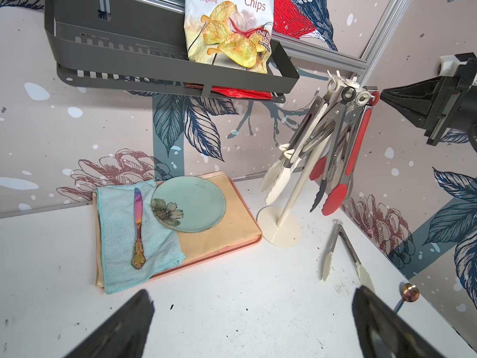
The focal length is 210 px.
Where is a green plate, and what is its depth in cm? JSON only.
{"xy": [187, 198], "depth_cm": 59.4}
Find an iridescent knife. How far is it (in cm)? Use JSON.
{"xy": [138, 260], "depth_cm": 43.4}
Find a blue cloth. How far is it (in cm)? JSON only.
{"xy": [163, 254], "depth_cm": 43.6}
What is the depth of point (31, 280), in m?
0.37
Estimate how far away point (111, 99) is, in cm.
45.8
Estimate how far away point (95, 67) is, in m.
0.27
